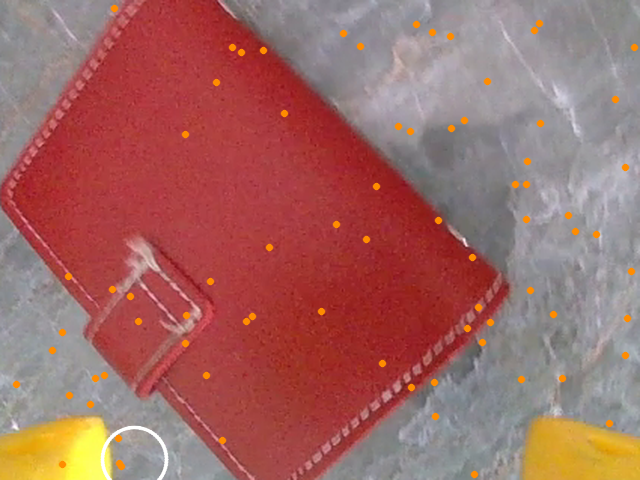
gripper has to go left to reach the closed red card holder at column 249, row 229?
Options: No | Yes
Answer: Yes
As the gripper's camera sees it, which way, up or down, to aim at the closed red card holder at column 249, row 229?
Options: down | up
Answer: up
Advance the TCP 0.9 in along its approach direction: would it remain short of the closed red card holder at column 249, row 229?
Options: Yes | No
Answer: Yes
